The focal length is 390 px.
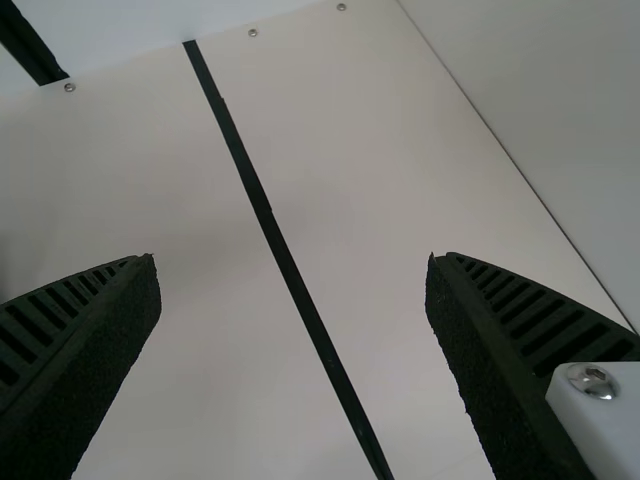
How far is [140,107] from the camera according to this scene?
1.653 ft

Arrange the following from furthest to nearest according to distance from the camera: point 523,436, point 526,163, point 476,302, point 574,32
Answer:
1. point 526,163
2. point 574,32
3. point 476,302
4. point 523,436

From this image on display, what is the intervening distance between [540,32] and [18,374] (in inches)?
18.93

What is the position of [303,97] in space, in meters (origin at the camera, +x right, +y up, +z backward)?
(-0.023, 0.187, -0.517)

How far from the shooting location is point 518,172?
1.592ft

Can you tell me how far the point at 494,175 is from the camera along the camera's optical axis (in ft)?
1.584

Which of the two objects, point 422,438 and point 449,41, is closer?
point 422,438

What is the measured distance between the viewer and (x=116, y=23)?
19.19 inches

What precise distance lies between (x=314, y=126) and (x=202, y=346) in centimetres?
29.5

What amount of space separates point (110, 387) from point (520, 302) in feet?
0.303

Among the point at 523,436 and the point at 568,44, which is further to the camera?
the point at 568,44

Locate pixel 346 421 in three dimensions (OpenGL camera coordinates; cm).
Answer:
(2.5, -17.5, -37.6)

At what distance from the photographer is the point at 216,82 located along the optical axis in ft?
1.715

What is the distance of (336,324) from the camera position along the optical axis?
0.410 metres

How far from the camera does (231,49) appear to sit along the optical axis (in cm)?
54.5

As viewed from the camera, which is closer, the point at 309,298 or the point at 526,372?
the point at 526,372

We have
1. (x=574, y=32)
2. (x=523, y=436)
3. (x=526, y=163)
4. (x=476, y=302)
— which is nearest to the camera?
(x=523, y=436)

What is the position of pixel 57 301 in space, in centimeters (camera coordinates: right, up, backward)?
(-5.9, -1.4, -8.8)

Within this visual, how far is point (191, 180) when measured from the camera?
0.467 m

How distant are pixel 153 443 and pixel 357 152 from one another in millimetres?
382

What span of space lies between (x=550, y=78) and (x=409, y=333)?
299 millimetres

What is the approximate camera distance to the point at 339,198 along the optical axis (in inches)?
18.28

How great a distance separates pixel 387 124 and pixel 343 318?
0.257 m
